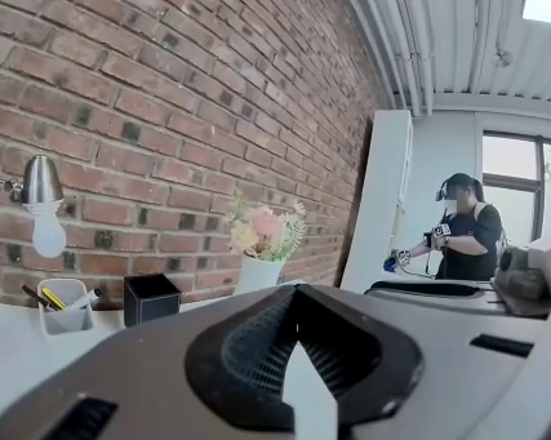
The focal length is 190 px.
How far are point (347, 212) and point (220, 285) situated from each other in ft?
3.21

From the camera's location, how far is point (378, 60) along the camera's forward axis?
1251mm

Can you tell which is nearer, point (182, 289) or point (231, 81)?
point (231, 81)

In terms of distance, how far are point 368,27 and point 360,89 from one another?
594 mm

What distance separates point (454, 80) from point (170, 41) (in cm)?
283.1

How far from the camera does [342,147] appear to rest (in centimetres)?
103.1

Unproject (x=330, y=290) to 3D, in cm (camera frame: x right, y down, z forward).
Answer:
(3.0, 4.0, 10.5)

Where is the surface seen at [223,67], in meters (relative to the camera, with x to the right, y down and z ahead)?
(-0.151, -0.410, 0.428)

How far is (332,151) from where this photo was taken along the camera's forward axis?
953 mm

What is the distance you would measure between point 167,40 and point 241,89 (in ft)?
0.81

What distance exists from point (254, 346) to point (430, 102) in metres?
2.60

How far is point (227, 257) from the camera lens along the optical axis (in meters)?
0.62

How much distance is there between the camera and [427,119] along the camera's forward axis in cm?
186.6

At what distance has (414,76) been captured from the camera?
52.12 inches

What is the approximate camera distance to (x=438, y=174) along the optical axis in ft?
6.01

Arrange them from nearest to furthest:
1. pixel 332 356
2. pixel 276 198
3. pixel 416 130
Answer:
pixel 332 356 → pixel 276 198 → pixel 416 130

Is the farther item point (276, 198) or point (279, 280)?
point (279, 280)

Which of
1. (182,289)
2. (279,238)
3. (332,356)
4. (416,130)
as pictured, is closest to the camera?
(332,356)

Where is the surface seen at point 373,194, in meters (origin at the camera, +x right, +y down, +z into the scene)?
(0.658, -0.159, 1.209)

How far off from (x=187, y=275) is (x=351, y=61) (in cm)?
140.2

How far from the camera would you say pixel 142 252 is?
42.6 centimetres

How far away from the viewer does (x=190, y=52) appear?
1.159ft

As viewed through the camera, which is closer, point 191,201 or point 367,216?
point 191,201
